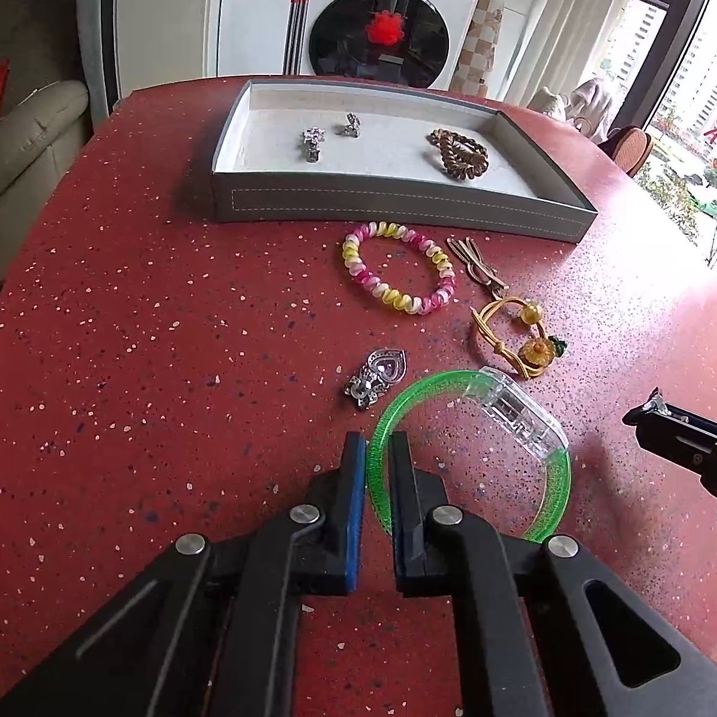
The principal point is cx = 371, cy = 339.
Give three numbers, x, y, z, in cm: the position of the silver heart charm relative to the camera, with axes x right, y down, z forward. (0.0, 1.3, 16.3)
